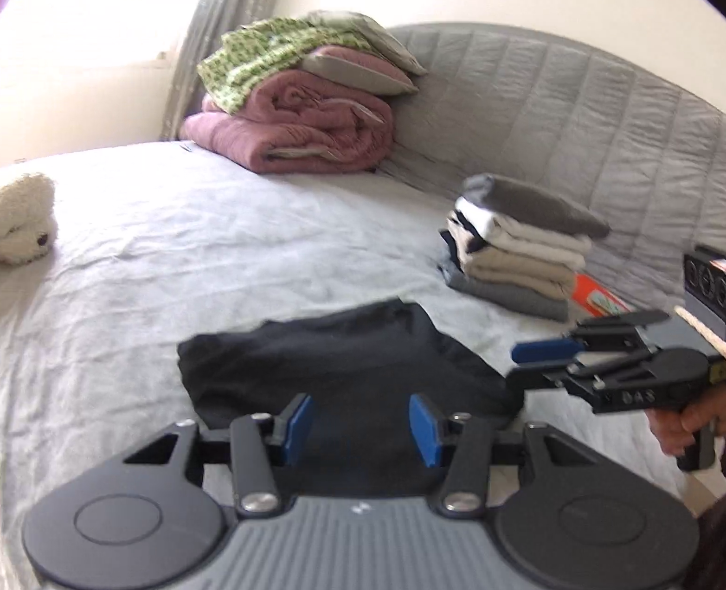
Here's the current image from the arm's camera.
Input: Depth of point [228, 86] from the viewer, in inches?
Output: 32.5 inches
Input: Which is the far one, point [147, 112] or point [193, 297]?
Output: point [147, 112]
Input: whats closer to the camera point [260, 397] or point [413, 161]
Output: point [260, 397]
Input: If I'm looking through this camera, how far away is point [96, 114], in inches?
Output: 57.1 inches
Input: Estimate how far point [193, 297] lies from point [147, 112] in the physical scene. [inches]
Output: 85.6 inches
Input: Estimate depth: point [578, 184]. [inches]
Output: 27.4 inches
